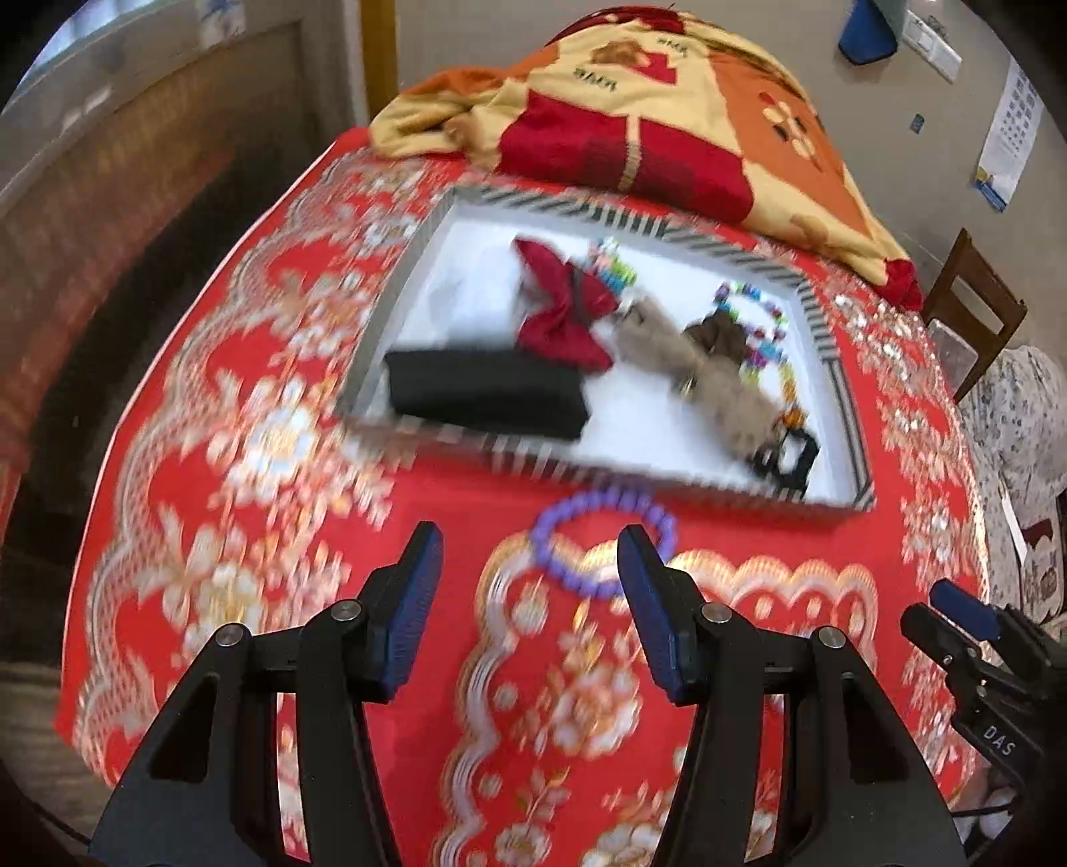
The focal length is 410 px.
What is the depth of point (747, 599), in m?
0.20
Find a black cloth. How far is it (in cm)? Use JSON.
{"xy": [479, 389], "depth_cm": 20.6}
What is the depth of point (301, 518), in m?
0.20
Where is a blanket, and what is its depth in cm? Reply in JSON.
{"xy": [642, 101], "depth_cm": 35.5}
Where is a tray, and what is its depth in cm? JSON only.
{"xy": [642, 431], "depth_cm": 24.1}
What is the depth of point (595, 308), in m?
0.27
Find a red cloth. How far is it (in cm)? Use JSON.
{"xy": [531, 741], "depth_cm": 16.0}
